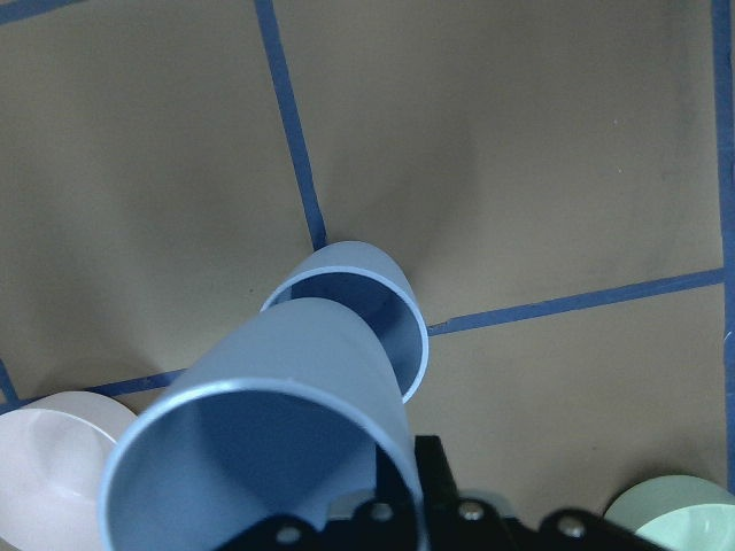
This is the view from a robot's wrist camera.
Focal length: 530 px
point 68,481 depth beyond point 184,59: 85 millimetres
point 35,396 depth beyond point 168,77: 64 millimetres
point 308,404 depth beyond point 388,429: 105 millimetres
